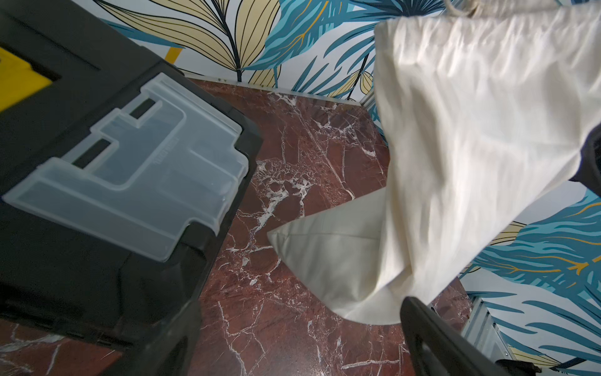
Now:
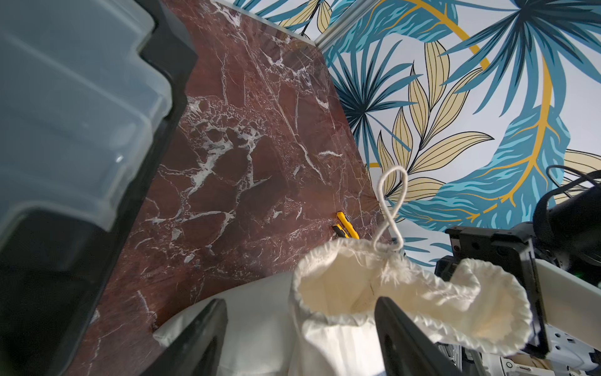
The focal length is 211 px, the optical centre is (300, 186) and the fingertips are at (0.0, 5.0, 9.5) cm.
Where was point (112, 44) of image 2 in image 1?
[223, 144]
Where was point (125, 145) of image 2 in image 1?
[226, 193]
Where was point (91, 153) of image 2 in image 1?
[213, 196]
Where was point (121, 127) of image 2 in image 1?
[225, 184]
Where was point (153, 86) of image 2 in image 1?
[240, 162]
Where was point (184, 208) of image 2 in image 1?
[251, 242]
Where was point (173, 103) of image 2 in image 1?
[249, 169]
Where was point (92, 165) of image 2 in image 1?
[213, 202]
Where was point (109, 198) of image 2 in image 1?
[218, 219]
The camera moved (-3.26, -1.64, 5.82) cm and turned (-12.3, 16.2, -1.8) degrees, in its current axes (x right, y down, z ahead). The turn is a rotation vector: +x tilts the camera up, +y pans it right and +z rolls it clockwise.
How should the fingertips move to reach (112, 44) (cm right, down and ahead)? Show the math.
Match in image 1: (223, 144)
Lens distortion: small, but non-square pixels can throw off triangulation
Depth ≈ 9.1 cm
Right of the camera ≈ -8.1 cm
Down from the camera ≈ -5.7 cm
From the fingertips = (right, down, depth) − fingertips = (-8.1, -5.7, 9.1) − (0.0, 5.0, 9.5) = (-8.1, -10.7, -0.4) cm
Between the fingers? no
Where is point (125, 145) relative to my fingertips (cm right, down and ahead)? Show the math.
Match in image 1: (226, 193)
Lens distortion: small
Without the rotation = (226, 193) rotated by (12.3, -16.2, 1.8) degrees = (147, 141)
Disparity in x = 147 − 125 = 22 px
Pixels from centre = 147 − 300 = -153 px
Depth = (focal length × move right − pixels from centre × move ahead) / disparity = (211 × (-3.26) − (-153) × 5.82) / 22 = (-687.86 − (-890.46)) / 22 = 202.6 / 22 = 9.2 cm
Right of the camera = (x − centre x) × depth / focal length = (125 − 300) × 9.2 / 211 = -7.6 cm
Down from the camera = (y − centre y) × depth / focal length = (145 − 186) × 9.2 / 211 = -1.8 cm
From the fingertips = (right, down, depth) − fingertips = (-7.6, -1.8, 9.2) − (0.0, 5.0, 9.5) = (-7.6, -6.8, -0.3) cm
Between the fingers? no
